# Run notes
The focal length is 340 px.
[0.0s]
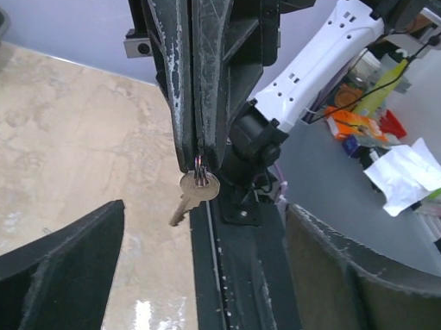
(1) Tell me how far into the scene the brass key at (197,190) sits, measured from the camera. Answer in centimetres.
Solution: 11.9 centimetres, roughly.
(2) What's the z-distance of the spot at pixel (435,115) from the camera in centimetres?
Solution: Maybe 258.1 centimetres.
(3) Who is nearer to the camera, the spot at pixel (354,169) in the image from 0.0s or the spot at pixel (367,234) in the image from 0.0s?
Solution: The spot at pixel (367,234) in the image from 0.0s.
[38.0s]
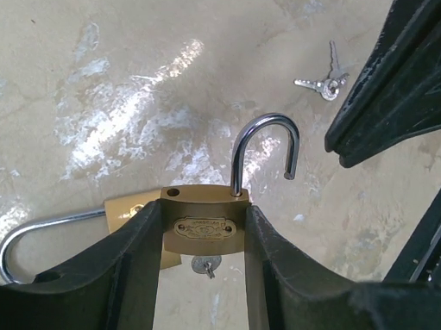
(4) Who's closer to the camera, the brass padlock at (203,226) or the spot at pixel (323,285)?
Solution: The spot at pixel (323,285) is closer.
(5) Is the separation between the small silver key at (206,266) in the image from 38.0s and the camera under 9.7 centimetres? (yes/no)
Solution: no
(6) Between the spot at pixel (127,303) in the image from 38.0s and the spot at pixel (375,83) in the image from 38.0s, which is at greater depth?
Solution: My answer is the spot at pixel (375,83) in the image from 38.0s.
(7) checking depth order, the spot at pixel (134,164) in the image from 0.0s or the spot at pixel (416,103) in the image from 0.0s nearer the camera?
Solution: The spot at pixel (134,164) in the image from 0.0s, I think.
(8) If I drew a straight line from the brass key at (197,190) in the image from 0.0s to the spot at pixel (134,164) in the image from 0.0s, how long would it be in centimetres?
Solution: Looks like 44.1 centimetres.
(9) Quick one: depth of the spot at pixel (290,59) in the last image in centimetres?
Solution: It's about 29.6 centimetres away.
